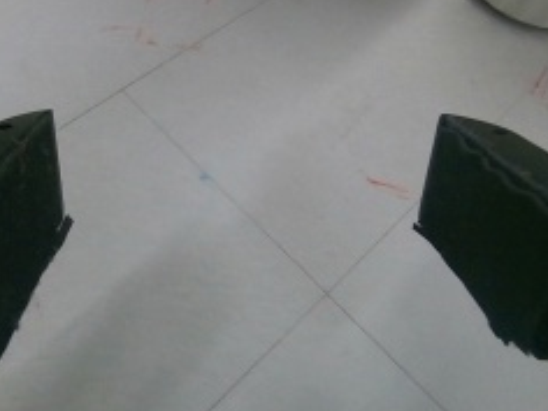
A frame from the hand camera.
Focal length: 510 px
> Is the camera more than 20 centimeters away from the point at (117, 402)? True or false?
False.
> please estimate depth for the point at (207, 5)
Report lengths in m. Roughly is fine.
0.19 meters.
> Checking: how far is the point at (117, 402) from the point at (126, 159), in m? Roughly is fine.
0.07 meters.
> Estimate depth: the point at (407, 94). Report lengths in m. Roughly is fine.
0.18 meters.
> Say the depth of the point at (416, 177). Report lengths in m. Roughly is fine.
0.17 meters.
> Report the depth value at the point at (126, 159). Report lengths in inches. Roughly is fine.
6 inches.
